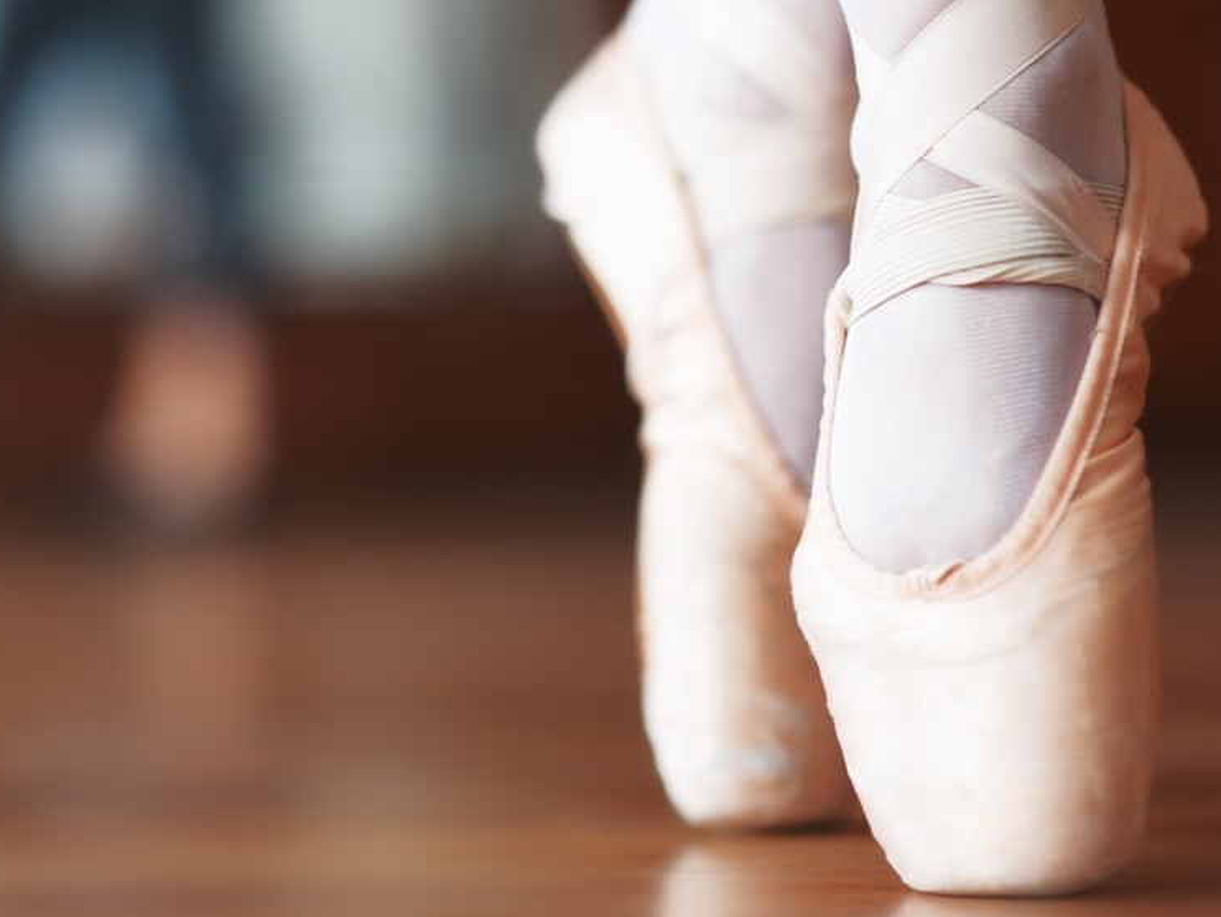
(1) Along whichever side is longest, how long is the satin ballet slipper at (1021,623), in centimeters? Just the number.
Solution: 21.0
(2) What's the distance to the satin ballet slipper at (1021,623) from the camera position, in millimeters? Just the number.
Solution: 666
